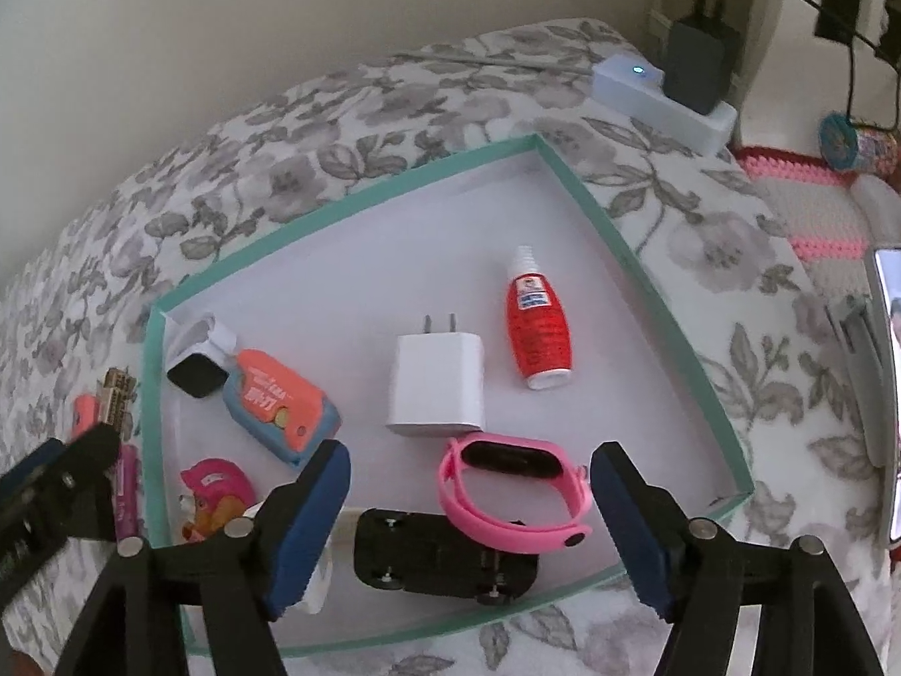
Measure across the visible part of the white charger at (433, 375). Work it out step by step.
True size ≈ 3.9 cm
Edge pixels: (392, 375), (482, 375)
Size in the image = 482 - 392 = 90 px
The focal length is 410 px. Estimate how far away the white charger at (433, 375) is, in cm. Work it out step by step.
Distance = focal length · true size / size in the image = 410 · 3.9 / 90 = 17.8 cm
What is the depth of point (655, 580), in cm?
6.4
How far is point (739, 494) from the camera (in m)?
0.136
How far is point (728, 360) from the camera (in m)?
0.181
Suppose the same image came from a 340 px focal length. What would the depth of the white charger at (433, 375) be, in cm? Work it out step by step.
Distance = focal length · true size / size in the image = 340 · 3.9 / 90 = 14.7 cm
